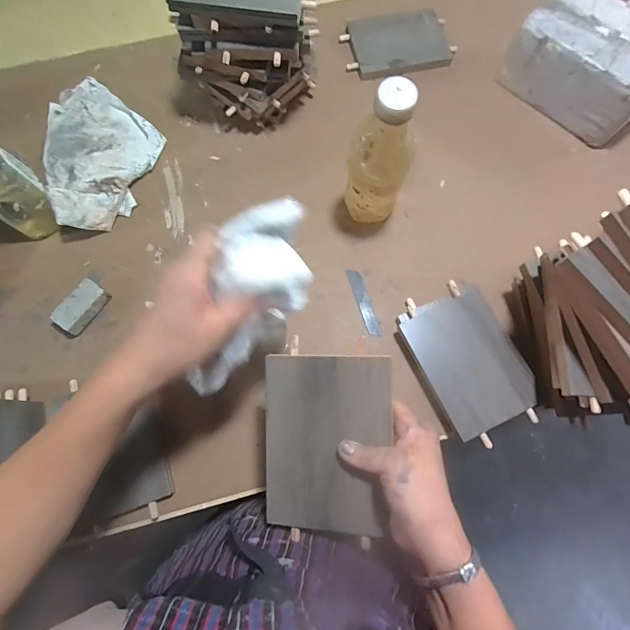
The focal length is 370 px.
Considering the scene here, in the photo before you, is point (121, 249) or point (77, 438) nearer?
point (77, 438)

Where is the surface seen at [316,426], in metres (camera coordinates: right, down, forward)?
(0.002, 0.100, 0.339)

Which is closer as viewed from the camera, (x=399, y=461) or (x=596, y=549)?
(x=399, y=461)

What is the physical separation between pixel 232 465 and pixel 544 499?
118.5 cm

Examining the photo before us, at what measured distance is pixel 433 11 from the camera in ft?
2.109

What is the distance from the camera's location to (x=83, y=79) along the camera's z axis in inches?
23.54

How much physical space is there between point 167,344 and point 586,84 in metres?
0.642

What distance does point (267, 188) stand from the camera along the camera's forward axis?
577mm

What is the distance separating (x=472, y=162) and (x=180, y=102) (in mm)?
463

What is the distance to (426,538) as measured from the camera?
0.882ft

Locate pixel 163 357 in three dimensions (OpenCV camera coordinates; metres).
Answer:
(-0.112, 0.031, 0.280)

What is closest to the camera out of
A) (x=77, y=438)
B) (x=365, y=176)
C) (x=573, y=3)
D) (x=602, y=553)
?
(x=77, y=438)

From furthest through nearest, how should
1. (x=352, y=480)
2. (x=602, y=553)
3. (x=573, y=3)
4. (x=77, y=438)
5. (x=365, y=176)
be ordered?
(x=602, y=553) → (x=573, y=3) → (x=365, y=176) → (x=352, y=480) → (x=77, y=438)

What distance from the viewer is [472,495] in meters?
1.201

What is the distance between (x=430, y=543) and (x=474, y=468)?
1.083 meters

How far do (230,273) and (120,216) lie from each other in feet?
1.146

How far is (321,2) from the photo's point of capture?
0.652 meters

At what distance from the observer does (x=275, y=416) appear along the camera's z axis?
0.347 metres

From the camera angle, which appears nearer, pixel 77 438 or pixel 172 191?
pixel 77 438

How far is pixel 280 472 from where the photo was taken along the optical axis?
1.122ft

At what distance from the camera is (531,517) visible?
1195 mm

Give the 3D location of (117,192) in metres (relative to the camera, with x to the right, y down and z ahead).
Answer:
(-0.285, -0.177, 0.539)

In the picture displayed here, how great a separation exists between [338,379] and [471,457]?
1.078 meters
